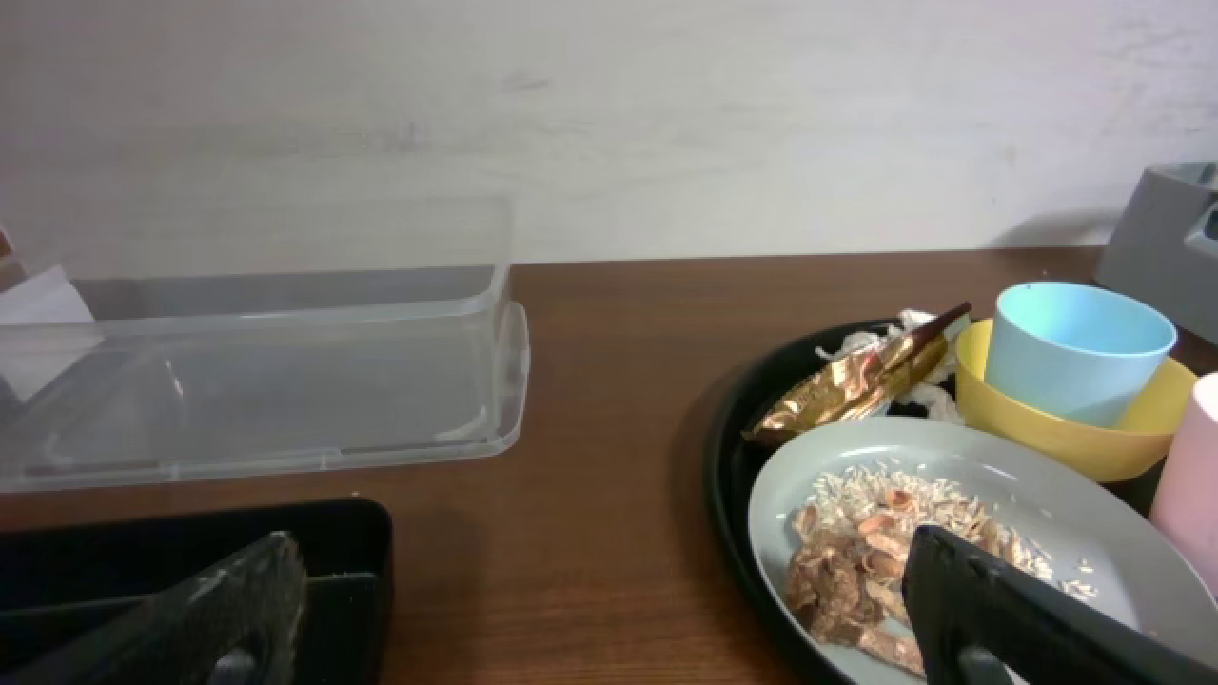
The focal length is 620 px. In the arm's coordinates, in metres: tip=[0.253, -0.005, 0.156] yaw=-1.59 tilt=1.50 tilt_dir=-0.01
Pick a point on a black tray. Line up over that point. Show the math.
Black tray: at (82, 571)
Where the gripper would land: below the image
Offset right in the image ≈ -0.245 m
Offset up in the image ≈ 0.124 m
Image right, in the arm's axes = (cos(yaw), sin(yaw)) = (cos(-1.59), sin(-1.59)) = (-0.019, -1.000)
Image up, in the arm's axes = (-sin(yaw), cos(yaw)) = (1.000, -0.019)
Move = offset right * image right + offset up * image up = -0.245 * (-0.019, -1.000) + 0.124 * (1.000, -0.019) = (0.129, 0.243) m
Goal = tip + move = (0.253, -0.005) + (0.129, 0.243) = (0.382, 0.238) m
Length of the move = sqrt(0.129^2 + 0.243^2) = 0.275 m
Already lined up (within 0.02 m)? 0.275 >= 0.02, so no
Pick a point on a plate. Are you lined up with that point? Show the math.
Plate: at (1062, 512)
Where the gripper would land: below the image
Offset right in the image ≈ 0.230 m
Offset up in the image ≈ 0.166 m
Image right, in the arm's axes = (cos(yaw), sin(yaw)) = (cos(-1.59), sin(-1.59)) = (-0.019, -1.000)
Image up, in the arm's axes = (-sin(yaw), cos(yaw)) = (1.000, -0.019)
Move = offset right * image right + offset up * image up = 0.230 * (-0.019, -1.000) + 0.166 * (1.000, -0.019) = (0.162, -0.233) m
Goal = tip + move = (0.253, -0.005) + (0.162, -0.233) = (0.415, -0.238) m
Length of the move = sqrt(0.162^2 + (-0.233)^2) = 0.284 m
Lined up (within 0.02 m)? 0.284 >= 0.02, so no
